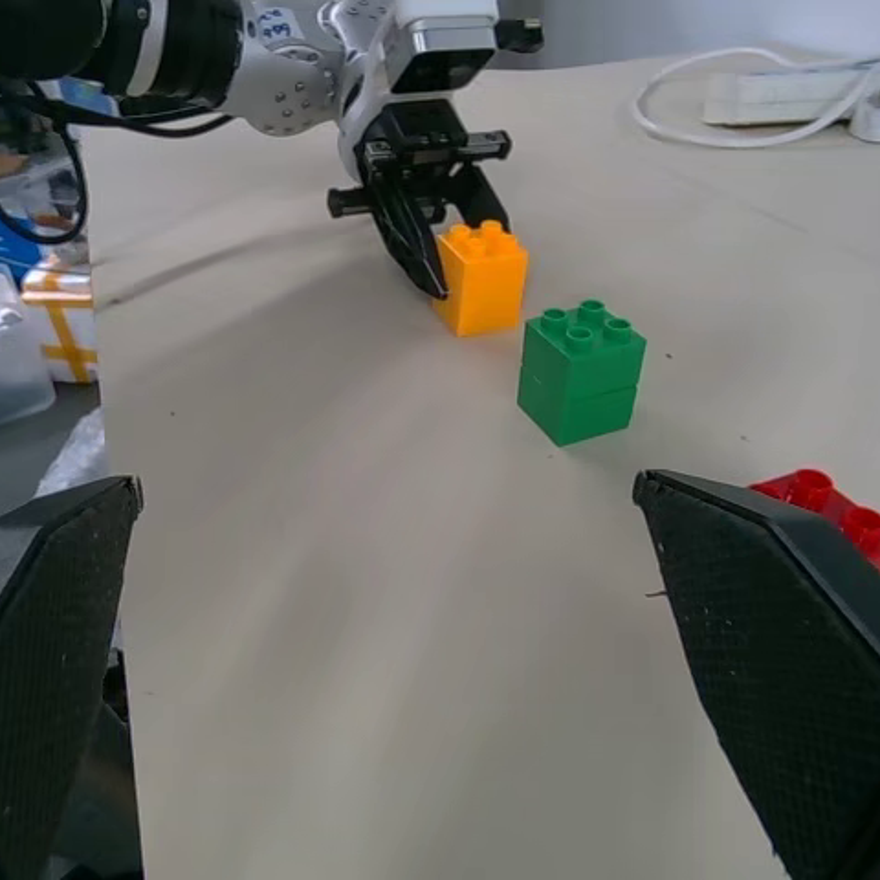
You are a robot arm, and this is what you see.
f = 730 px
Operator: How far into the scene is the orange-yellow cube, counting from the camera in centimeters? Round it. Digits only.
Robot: 32
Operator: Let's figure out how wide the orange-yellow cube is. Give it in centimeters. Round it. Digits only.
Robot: 4
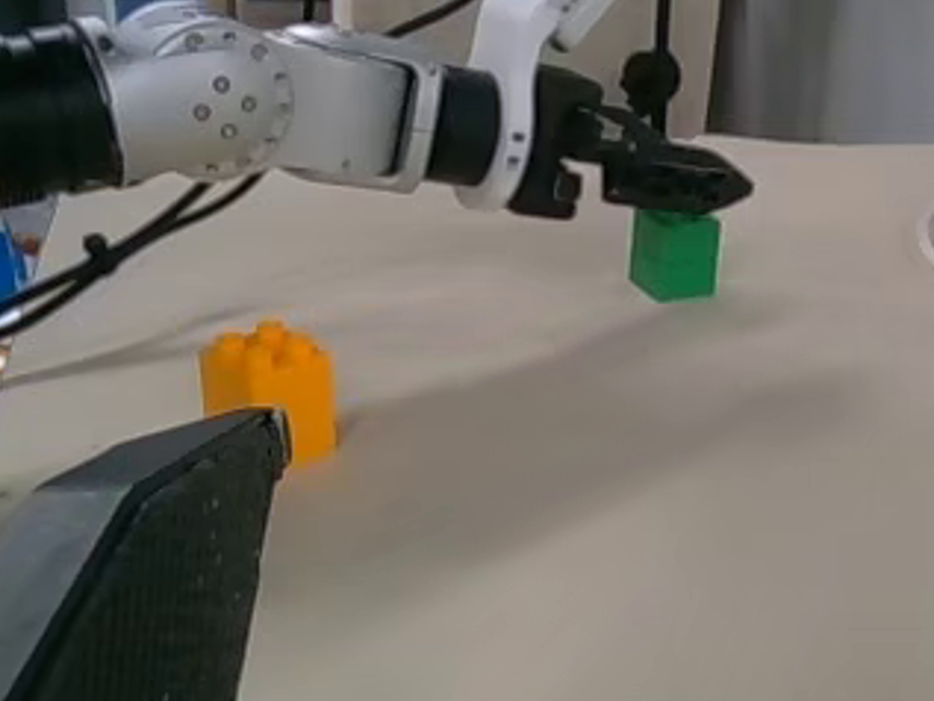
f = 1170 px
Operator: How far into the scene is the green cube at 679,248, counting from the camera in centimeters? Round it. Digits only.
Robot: 53
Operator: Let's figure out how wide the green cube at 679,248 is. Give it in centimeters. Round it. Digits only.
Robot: 4
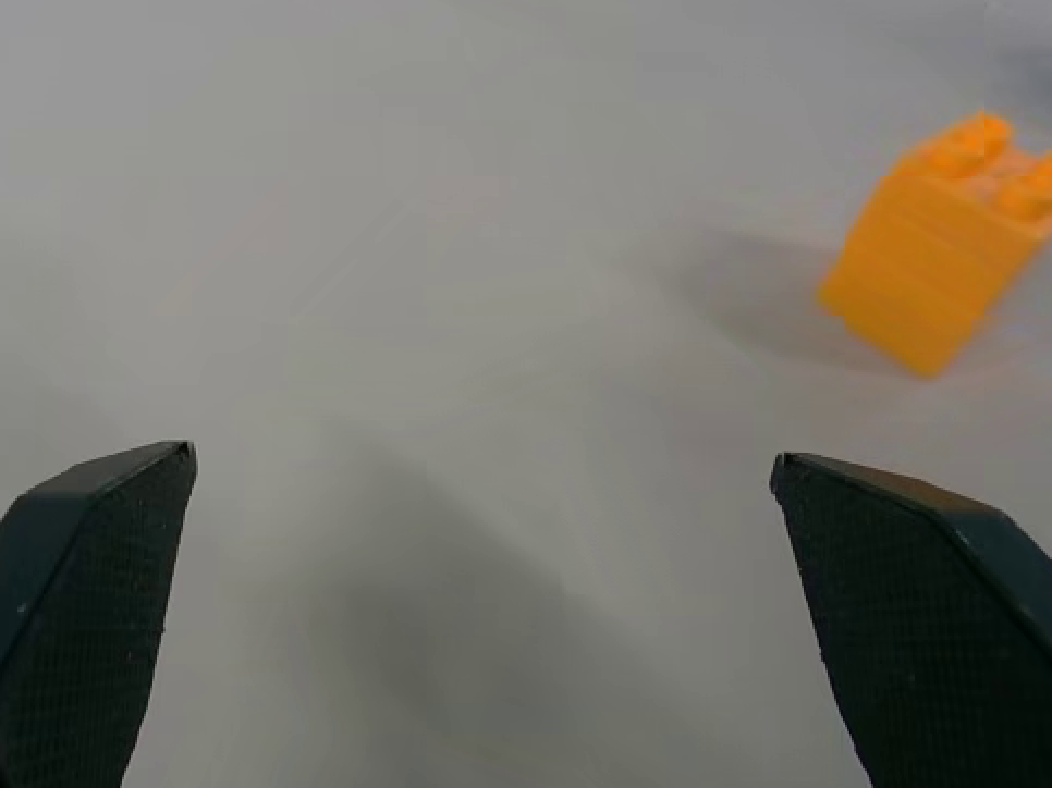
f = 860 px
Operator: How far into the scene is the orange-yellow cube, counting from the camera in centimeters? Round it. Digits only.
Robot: 17
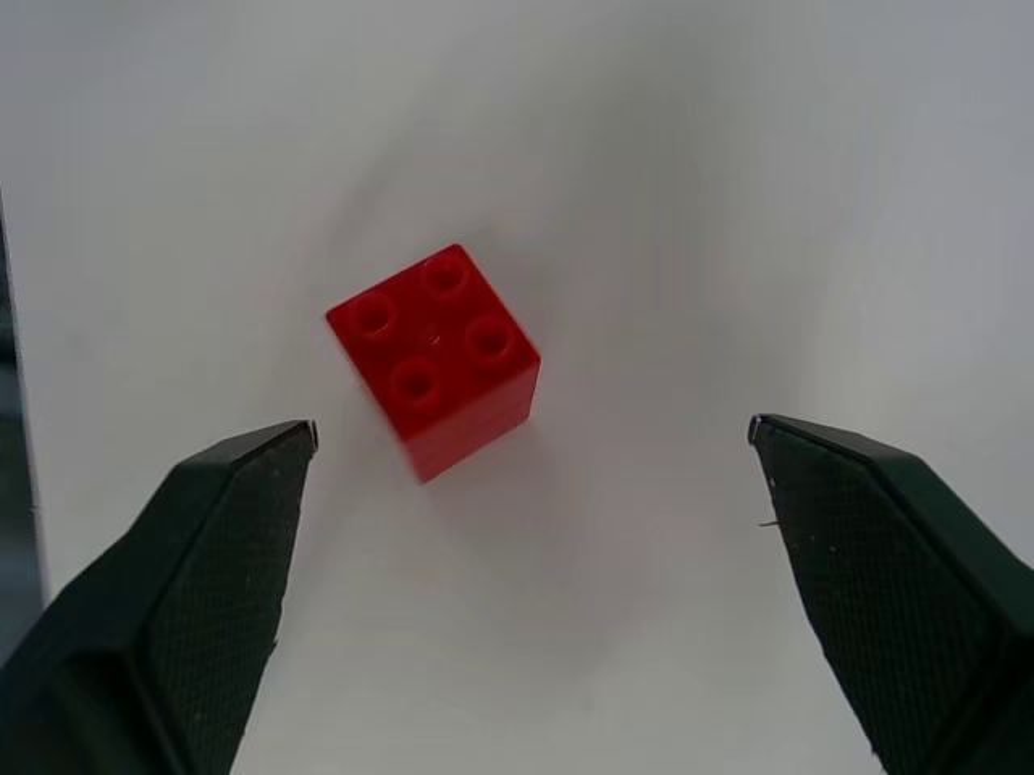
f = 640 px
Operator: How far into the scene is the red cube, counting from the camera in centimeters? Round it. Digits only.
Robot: 12
